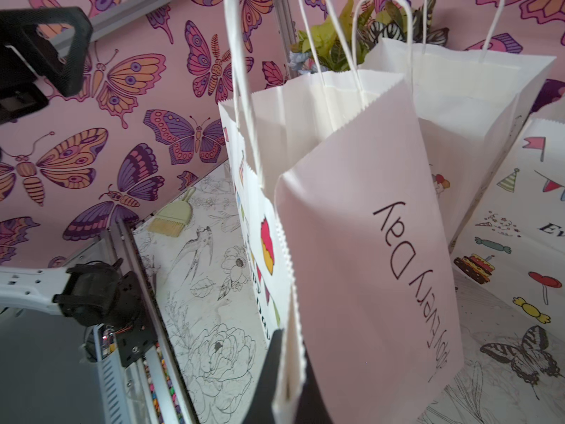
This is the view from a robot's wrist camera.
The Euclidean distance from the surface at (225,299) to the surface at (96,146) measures 49.3 centimeters.
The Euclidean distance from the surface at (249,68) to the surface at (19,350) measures 88.8 centimeters.
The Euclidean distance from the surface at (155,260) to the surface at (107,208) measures 24.4 centimeters.
